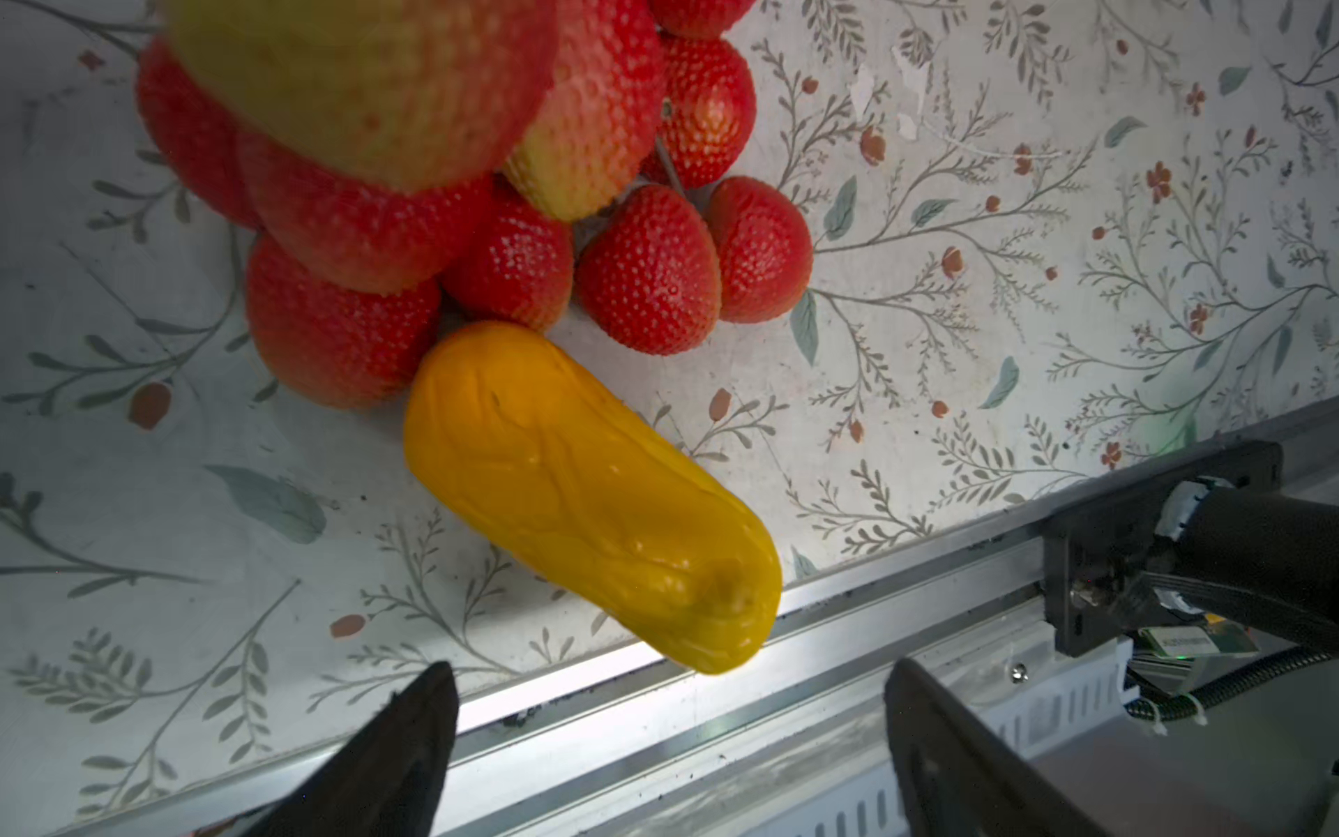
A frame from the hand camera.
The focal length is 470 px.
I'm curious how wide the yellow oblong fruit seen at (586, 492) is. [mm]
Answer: 42 mm or so.
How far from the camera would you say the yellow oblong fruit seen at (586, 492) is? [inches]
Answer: Roughly 4.2 in from the viewpoint.
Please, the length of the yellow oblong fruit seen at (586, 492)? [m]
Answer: Maybe 0.103 m.
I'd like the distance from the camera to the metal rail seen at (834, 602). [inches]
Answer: Roughly 7.6 in from the viewpoint.
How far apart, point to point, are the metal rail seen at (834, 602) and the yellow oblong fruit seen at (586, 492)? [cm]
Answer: Best guess: 13.5 cm.
